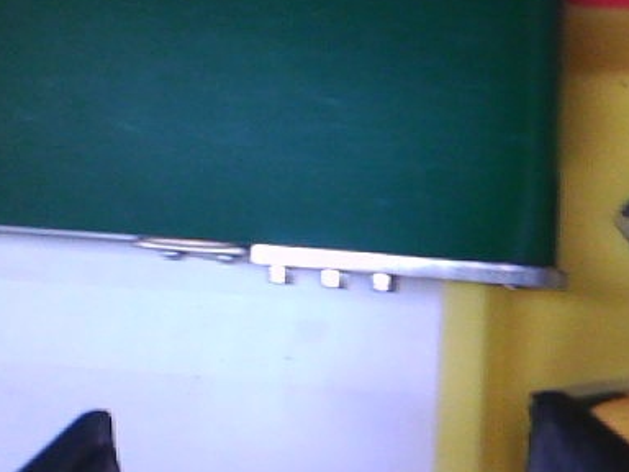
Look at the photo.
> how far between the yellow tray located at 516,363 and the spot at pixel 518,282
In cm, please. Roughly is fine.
Best guess: 7 cm.
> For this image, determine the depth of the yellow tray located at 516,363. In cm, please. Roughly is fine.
27 cm from the camera.
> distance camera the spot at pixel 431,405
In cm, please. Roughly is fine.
Roughly 27 cm from the viewpoint.
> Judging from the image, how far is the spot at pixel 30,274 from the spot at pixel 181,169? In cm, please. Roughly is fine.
The distance is about 11 cm.
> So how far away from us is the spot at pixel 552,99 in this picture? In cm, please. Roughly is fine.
The camera is 21 cm from the spot at pixel 552,99.
